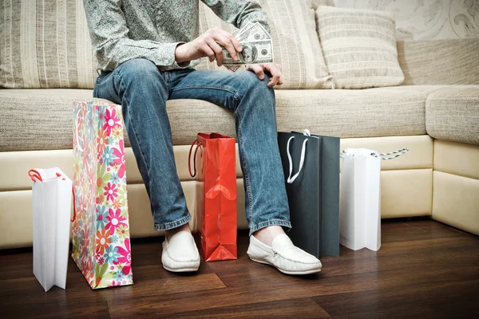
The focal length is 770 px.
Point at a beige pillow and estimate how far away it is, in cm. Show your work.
Position in the image: (359, 47)
Edges: (320, 5), (394, 84)
Size in pixels = √((394 - 320)² + (84 - 5)²) = 108 px
Physical size ≈ 45.1 cm
Depth = focal length × physical size / size in pixels = 770 × 45.1 / 108 = 321.5 cm
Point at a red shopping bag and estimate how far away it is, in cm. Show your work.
Position in the image: (215, 194)
Edges: (212, 133), (219, 259)
Size in pixels = √((219 - 212)² + (259 - 133)²) = 126 px
Physical size ≈ 36.6 cm
Depth = focal length × physical size / size in pixels = 770 × 36.6 / 126 = 223.7 cm
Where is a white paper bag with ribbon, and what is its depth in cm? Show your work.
Position in the image: (50, 225)
Edges: (50, 169), (50, 287)
Size in pixels = 287 - 169 = 118 px
Physical size ≈ 30.9 cm
Depth = focal length × physical size / size in pixels = 770 × 30.9 / 118 = 201.6 cm
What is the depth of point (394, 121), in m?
2.651
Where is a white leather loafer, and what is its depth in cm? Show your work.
Position in the image: (283, 256)
Edges: (249, 245), (320, 267)
Size in pixels = √((320 - 249)² + (267 - 245)²) = 74 px
Physical size ≈ 20.5 cm
Depth = focal length × physical size / size in pixels = 770 × 20.5 / 74 = 213.3 cm
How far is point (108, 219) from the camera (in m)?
2.000
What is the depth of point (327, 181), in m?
2.261
